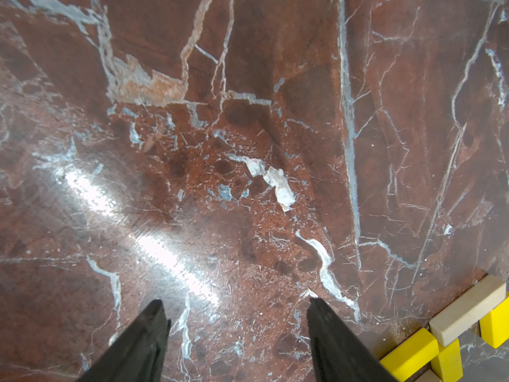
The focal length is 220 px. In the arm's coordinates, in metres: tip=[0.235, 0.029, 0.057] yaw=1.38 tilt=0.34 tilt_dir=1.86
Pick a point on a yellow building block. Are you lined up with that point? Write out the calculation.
Yellow building block: at (447, 368)
Going straight down, the gripper lands at: (215, 247)
Error right in the picture ≈ 0.272 m
Error up in the picture ≈ -0.197 m
Picture right, in the arm's axes = (cos(yaw), sin(yaw)) = (cos(1.38), sin(1.38)) = (0.190, 0.982)
Picture up, in the arm's axes = (-sin(yaw), cos(yaw)) = (-0.982, 0.190)
Move = error right · picture right + error up · picture up = 0.272 · (0.190, 0.982) + (-0.197) · (-0.982, 0.190) = (0.245, 0.230) m
Target = tip + move = (0.235, 0.029) + (0.245, 0.230) = (0.480, 0.259) m
Length of the move = √(0.245² + 0.230²) = 0.336 m
Lined up (within 0.02 m)? 0.336 ≥ 0.02, so no
